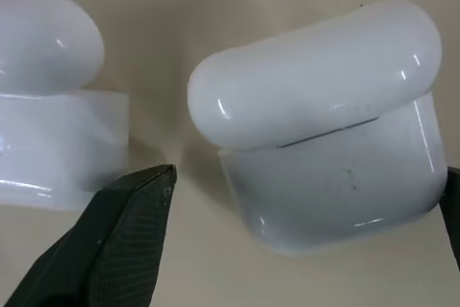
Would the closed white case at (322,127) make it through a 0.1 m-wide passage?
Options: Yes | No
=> Yes
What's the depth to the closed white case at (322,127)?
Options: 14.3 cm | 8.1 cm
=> 8.1 cm
